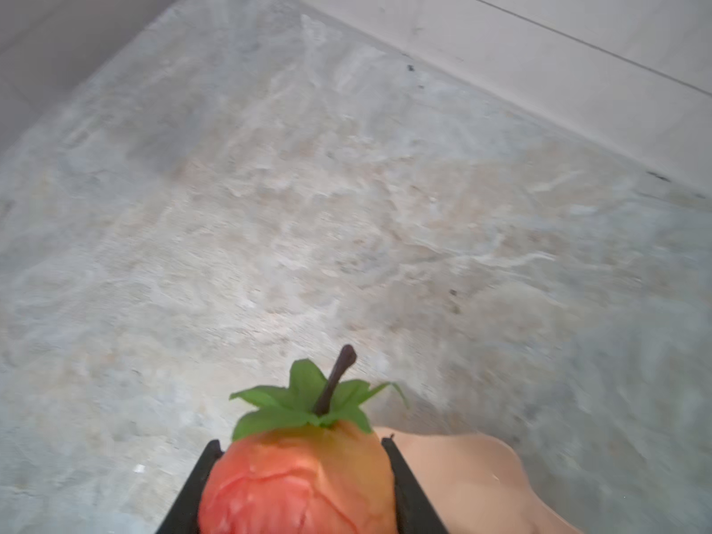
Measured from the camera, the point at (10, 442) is 24cm away.
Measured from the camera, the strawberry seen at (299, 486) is 6cm away.
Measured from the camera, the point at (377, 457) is 7cm away.
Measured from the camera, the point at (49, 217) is 33cm away.
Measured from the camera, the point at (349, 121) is 41cm away.
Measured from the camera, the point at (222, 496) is 6cm away.
